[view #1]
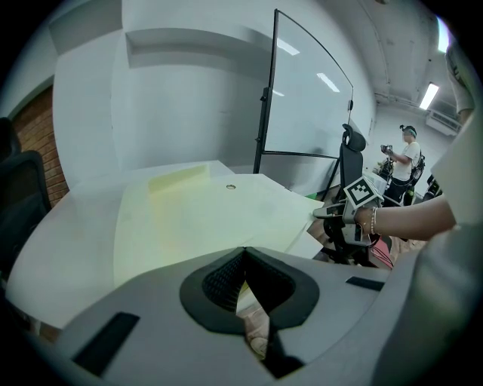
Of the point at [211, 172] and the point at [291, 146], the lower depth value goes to the point at [211, 172].
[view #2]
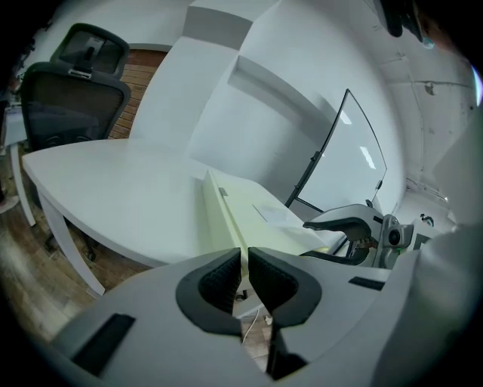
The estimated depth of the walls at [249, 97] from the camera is 66.4 centimeters.
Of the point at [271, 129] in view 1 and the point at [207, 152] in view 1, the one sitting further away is the point at [207, 152] in view 1.
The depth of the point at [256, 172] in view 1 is 61.3 centimeters.
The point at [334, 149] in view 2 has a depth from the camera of 58.9 centimeters.
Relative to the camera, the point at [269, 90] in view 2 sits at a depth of 65.2 centimeters.
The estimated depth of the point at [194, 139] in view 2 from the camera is 72.5 centimeters.
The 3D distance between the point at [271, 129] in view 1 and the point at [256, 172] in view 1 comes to 23.9 centimeters.
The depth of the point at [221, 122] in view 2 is 70.9 centimeters.
